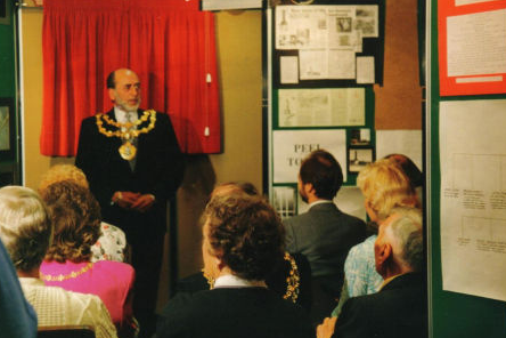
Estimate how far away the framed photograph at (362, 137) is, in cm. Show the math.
Opposite edges: (349, 138), (371, 138)
True size ≈ 13.3 cm
Apparent size = 371 - 349 = 22 px
Focal length ≈ 560 px
Depth = focal length · true size / apparent size = 560 · 13.3 / 22 = 338.5 cm
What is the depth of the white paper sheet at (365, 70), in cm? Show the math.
Opposite edges: (365, 56), (365, 84)
True size ≈ 17.2 cm
Apparent size = 84 - 56 = 28 px
Depth = focal length · true size / apparent size = 560 · 17.2 / 28 = 344.0 cm
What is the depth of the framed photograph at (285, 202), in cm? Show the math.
Opposite edges: (283, 185), (283, 219)
True size ≈ 20.6 cm
Apparent size = 219 - 185 = 34 px
Depth = focal length · true size / apparent size = 560 · 20.6 / 34 = 339.3 cm
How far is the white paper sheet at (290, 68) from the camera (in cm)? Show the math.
Opposite edges: (288, 55), (288, 84)
True size ≈ 17.2 cm
Apparent size = 84 - 55 = 29 px
Depth = focal length · true size / apparent size = 560 · 17.2 / 29 = 332.1 cm
